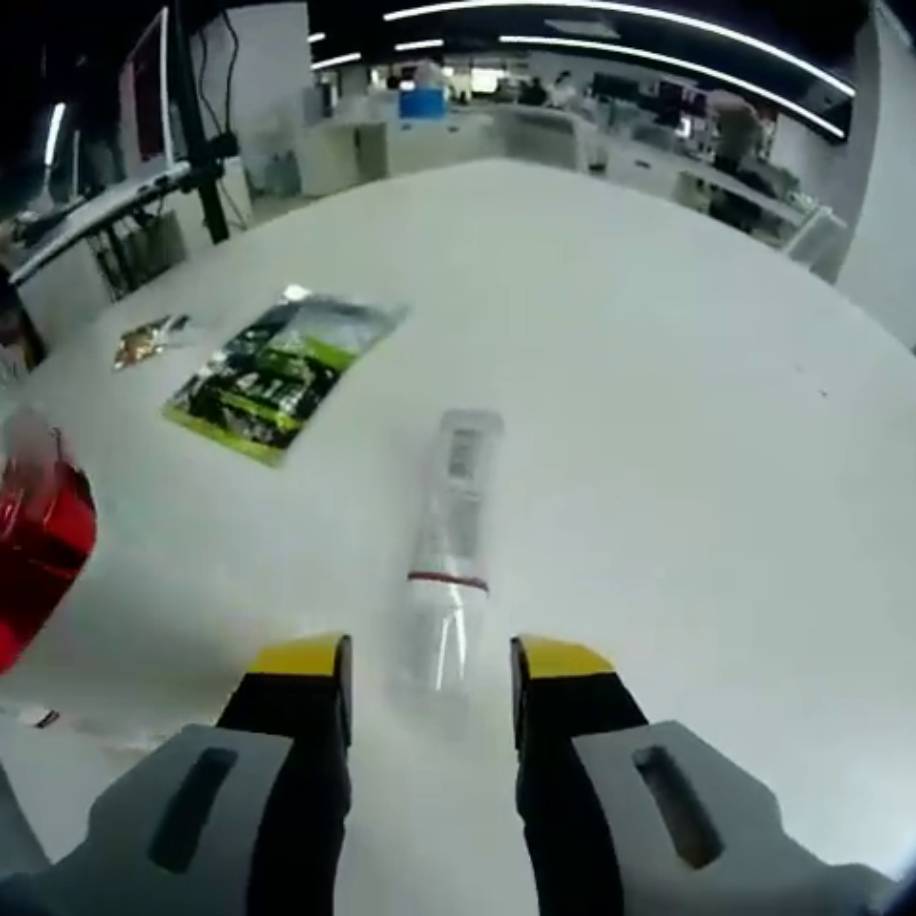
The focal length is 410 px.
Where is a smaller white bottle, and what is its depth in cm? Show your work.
Pixel: (447, 577)
Edge pixels: (417, 547), (483, 553)
Size in pixels = sqrt((483 - 417)**2 + (553 - 547)**2) = 66 px
Physical size ~ 2.3 cm
Distance from the camera = focal length * physical size / size in pixels = 410 * 2.3 / 66 = 14.3 cm
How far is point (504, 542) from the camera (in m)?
0.169
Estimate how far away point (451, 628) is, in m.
0.125
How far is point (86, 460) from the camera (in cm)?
20.7
